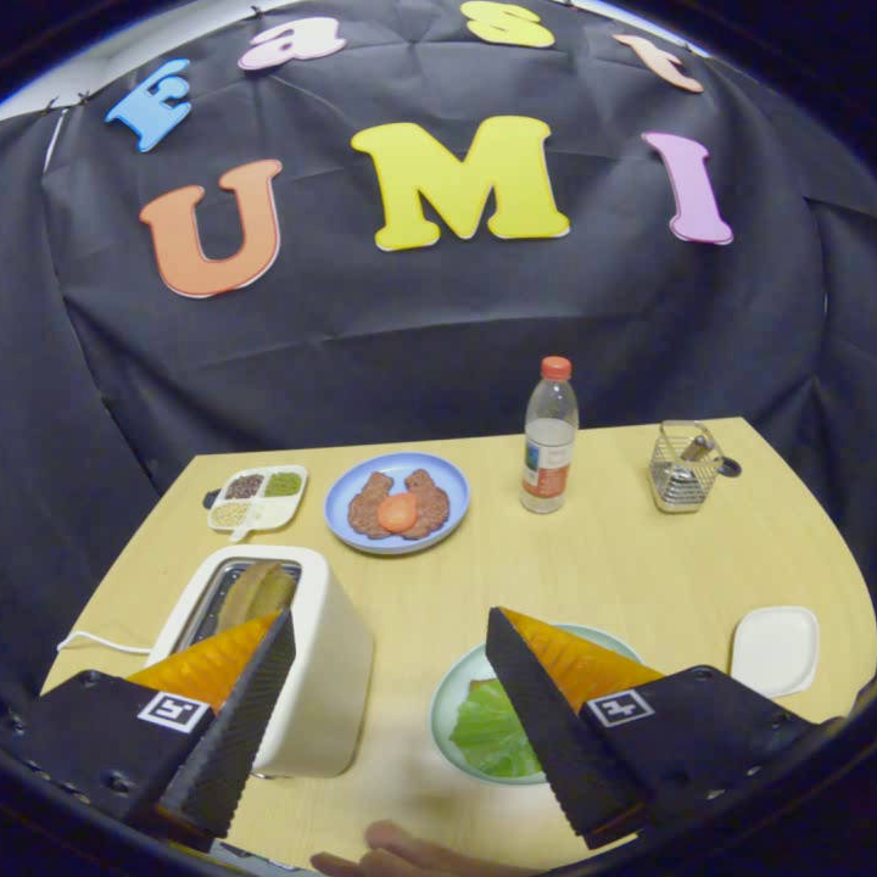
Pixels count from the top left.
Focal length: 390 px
Side to side, the width of the blue plate located at <396, 464> is about 8.1 in.
Between the red cap located at <553, 367> and the white toaster located at <314, 722>, the one more in the foreground is the white toaster.
